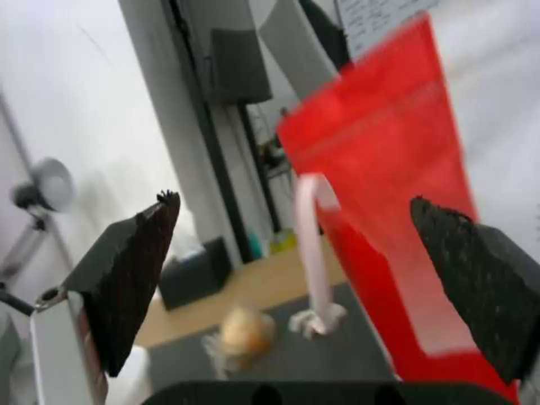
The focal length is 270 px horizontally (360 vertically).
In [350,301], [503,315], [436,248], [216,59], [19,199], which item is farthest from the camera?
[216,59]

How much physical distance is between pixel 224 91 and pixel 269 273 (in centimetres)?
62.4

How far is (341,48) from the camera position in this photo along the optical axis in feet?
5.742

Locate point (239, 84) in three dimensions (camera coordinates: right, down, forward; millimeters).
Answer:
(-145, -402, 1253)

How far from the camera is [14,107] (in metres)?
0.944

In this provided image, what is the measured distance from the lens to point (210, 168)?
1.122 meters

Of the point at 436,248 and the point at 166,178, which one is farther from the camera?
the point at 166,178

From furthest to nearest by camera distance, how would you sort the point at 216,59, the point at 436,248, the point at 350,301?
the point at 216,59 → the point at 350,301 → the point at 436,248

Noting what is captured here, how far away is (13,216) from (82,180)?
13.35 inches

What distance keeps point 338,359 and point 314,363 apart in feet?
0.133

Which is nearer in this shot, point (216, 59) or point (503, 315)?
point (503, 315)

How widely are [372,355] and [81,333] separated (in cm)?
41.1

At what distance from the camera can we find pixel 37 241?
982mm

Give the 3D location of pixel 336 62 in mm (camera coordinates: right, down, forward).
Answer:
(404, -649, 1694)

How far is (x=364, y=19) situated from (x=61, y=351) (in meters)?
2.632

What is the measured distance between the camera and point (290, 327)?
0.530 m

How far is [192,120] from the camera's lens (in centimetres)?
106.7

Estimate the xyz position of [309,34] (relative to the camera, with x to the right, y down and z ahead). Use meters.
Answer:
(0.205, -0.686, 1.490)

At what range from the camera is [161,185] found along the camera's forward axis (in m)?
0.903

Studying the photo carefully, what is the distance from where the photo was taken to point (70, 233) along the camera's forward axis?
101.2cm

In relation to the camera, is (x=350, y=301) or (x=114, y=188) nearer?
(x=350, y=301)

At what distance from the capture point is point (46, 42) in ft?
2.853

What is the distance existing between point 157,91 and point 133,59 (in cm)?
9.6
